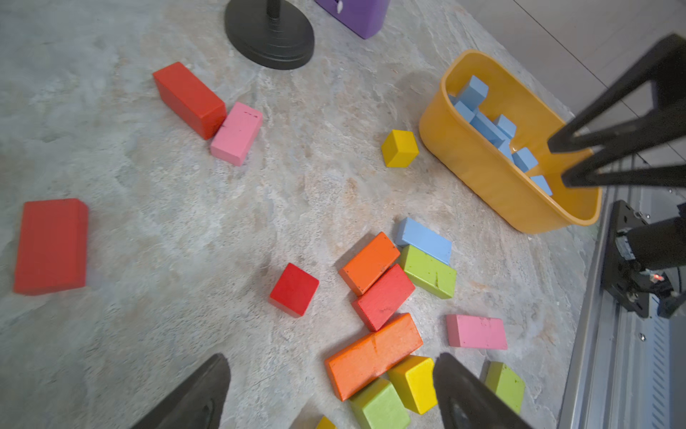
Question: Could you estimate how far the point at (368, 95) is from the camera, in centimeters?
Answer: Somewhere near 32.2 centimeters.

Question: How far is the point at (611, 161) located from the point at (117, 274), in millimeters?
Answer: Looks like 353 millimeters.

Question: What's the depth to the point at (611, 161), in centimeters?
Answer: 16.2 centimeters from the camera.

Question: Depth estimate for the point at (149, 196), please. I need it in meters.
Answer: Depth: 0.200 meters.

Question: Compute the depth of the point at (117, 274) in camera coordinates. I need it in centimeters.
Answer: I'd say 17.5 centimeters.

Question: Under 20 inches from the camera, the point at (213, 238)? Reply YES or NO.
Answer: YES

